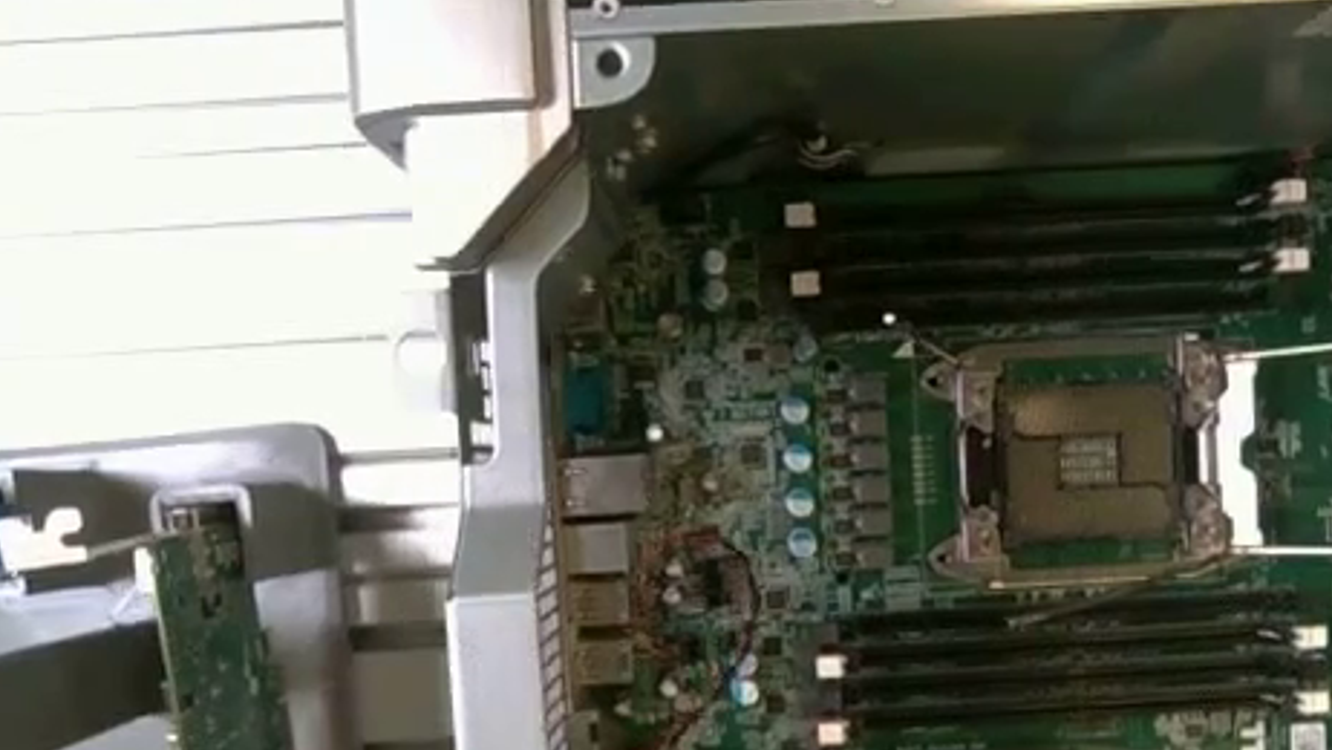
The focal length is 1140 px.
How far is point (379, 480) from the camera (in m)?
0.379
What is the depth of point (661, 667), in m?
0.358
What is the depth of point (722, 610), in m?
0.359
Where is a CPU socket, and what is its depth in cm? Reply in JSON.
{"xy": [1085, 454], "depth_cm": 35.4}
